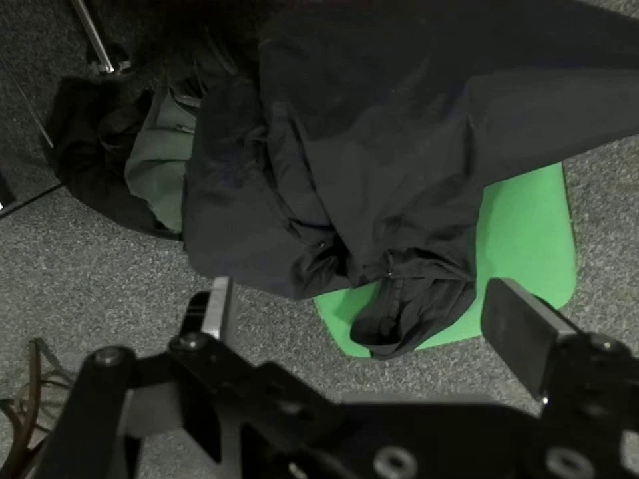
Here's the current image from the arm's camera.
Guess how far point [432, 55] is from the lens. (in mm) 403 millimetres
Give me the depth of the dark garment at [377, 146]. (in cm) 37.3 centimetres
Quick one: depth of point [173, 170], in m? 0.981 metres
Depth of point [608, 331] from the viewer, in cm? 145.5 centimetres
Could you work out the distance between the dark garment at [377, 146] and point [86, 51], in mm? 984 millimetres
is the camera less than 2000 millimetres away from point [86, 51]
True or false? true
